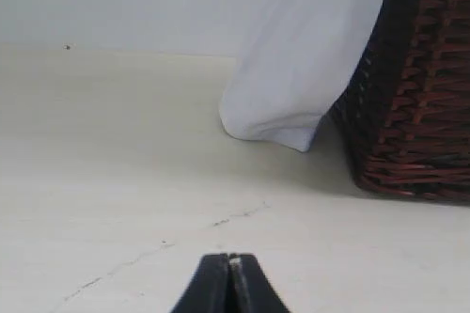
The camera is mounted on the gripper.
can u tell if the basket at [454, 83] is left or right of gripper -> Right
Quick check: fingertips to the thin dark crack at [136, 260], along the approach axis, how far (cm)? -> 20.1 centimeters
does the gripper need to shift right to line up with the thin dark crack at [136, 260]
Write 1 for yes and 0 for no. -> 0
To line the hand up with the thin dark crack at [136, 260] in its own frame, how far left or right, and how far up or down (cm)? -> Left by 6.9 centimeters / down by 11.9 centimeters
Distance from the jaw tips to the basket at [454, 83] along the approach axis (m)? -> 0.248 meters
